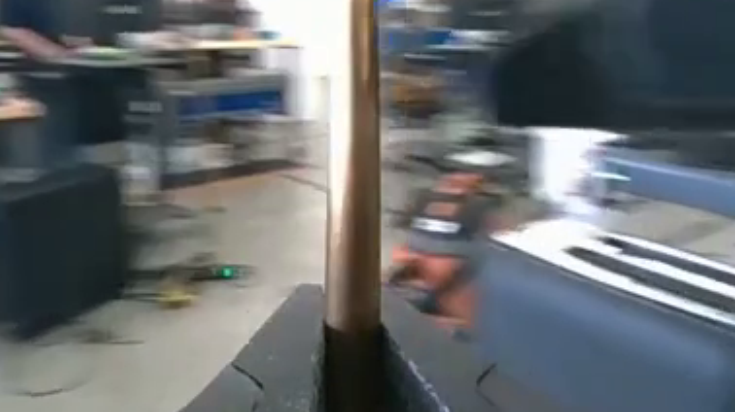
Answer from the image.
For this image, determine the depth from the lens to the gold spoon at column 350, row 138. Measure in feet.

0.3

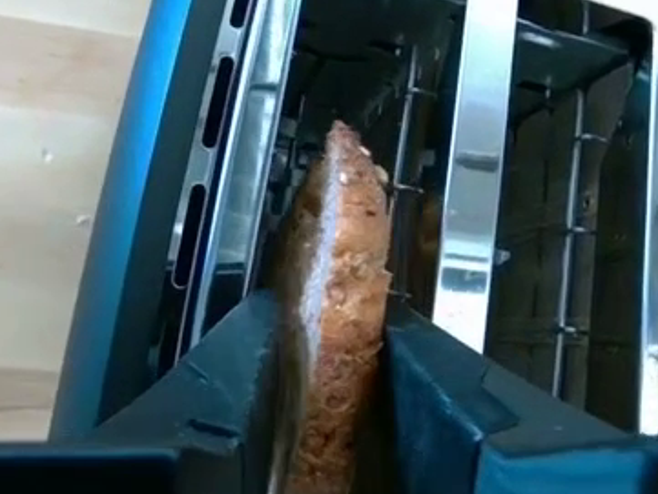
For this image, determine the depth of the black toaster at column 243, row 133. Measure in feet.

0.4

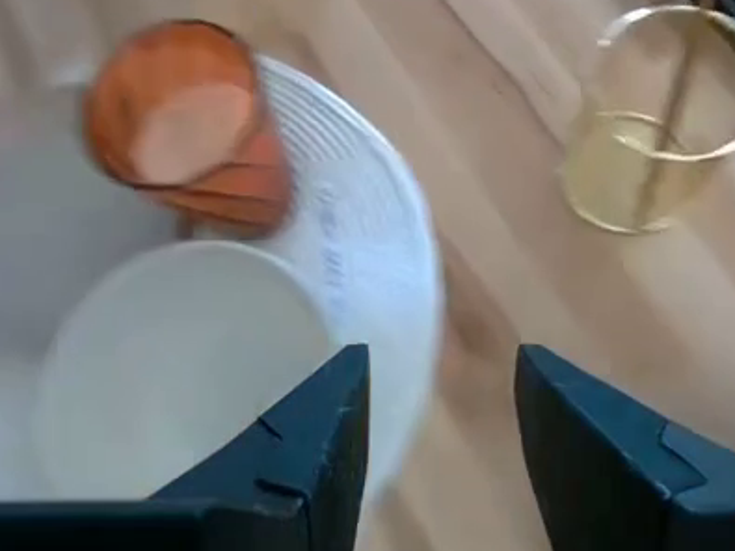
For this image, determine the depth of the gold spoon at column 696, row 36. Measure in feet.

1.3

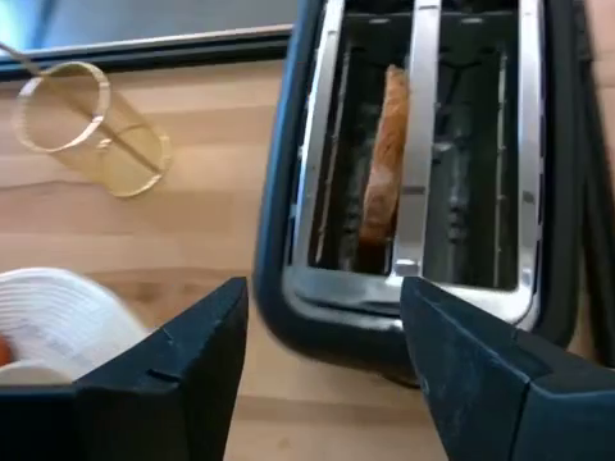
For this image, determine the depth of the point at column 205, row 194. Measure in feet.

1.3

